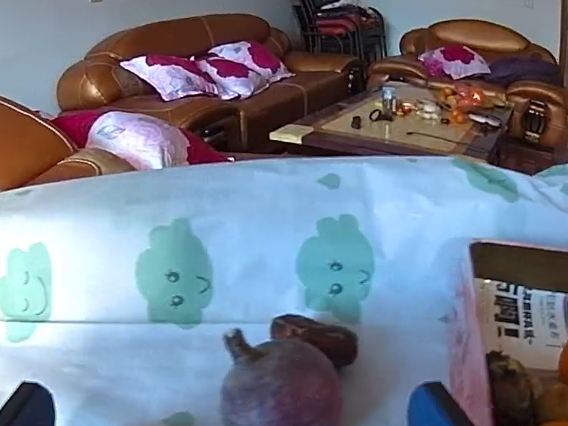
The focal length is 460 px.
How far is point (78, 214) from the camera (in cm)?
27.3
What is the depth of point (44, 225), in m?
0.272
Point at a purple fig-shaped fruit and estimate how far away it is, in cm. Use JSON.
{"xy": [281, 396], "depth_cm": 15.7}
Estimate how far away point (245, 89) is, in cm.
249.9
